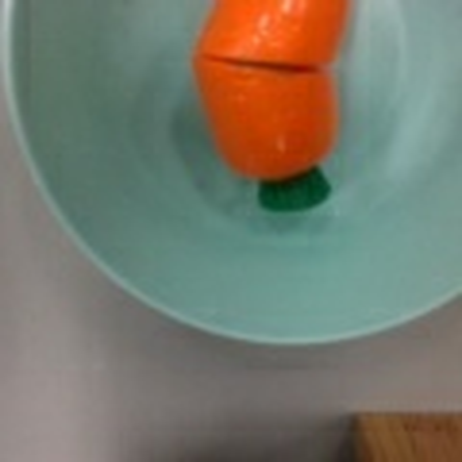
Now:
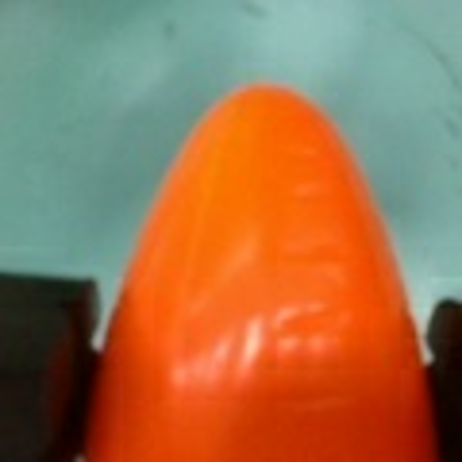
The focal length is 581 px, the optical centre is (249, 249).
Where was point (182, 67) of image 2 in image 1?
out of view
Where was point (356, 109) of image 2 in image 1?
out of view
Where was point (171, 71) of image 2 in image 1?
out of view
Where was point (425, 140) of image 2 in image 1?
out of view
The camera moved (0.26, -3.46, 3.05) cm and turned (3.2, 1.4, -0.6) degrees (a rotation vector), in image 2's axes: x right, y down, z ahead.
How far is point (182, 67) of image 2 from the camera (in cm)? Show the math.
Match in image 1: out of view, so can't triangulate
Depth ≈ 12.8 cm
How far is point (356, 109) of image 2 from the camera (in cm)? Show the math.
Match in image 1: out of view, so can't triangulate
Depth ≈ 13.3 cm
